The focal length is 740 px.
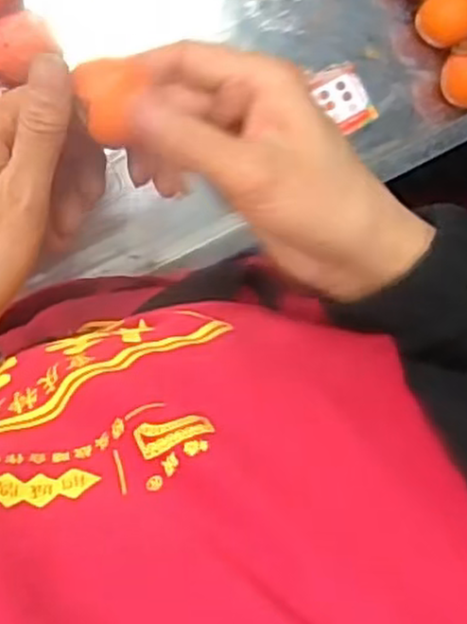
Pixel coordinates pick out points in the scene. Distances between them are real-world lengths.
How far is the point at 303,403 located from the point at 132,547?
7.7 cm

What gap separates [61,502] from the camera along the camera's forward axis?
8.88 inches

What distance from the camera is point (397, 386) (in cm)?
25.6

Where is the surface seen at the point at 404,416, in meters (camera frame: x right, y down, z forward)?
(0.051, 0.031, 0.239)

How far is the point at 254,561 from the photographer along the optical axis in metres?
0.196

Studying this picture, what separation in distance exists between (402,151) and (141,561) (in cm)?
44.3

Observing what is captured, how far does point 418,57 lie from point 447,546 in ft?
1.495

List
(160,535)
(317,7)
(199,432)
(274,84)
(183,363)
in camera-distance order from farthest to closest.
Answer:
1. (317,7)
2. (274,84)
3. (183,363)
4. (199,432)
5. (160,535)

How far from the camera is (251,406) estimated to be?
249 mm

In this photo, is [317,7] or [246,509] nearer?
[246,509]

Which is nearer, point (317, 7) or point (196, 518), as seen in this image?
point (196, 518)

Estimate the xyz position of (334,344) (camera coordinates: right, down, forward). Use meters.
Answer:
(0.038, 0.011, 0.299)

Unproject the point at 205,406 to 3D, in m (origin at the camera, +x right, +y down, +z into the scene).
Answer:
(-0.010, 0.031, 0.249)

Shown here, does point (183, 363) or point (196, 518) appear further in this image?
point (183, 363)

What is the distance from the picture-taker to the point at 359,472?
218 millimetres

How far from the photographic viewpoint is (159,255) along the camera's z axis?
56.2 cm

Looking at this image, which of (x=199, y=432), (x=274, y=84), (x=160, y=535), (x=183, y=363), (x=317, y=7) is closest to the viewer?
(x=160, y=535)

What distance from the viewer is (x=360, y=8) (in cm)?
55.3

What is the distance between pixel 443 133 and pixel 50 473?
429mm

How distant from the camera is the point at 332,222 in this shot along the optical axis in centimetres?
31.8

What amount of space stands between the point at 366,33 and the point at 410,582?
465 millimetres

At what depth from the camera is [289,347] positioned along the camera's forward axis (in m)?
0.294
